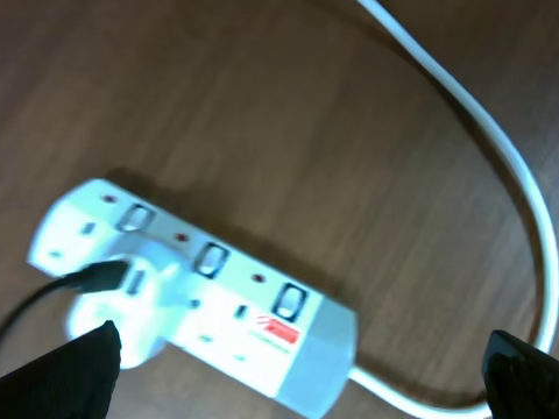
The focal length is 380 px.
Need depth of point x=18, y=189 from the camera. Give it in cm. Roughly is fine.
28
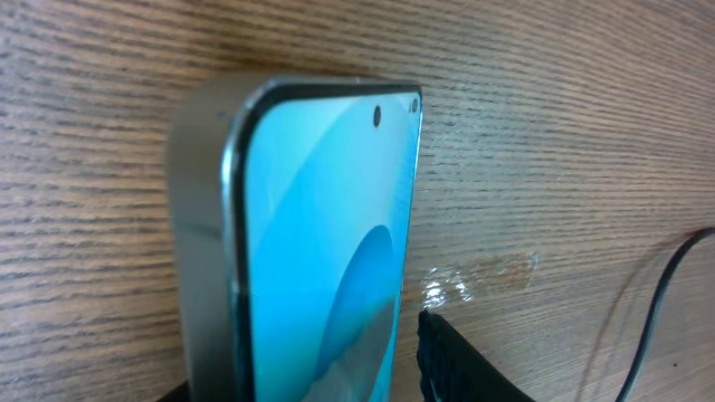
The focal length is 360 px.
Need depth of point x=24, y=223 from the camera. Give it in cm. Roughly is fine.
7
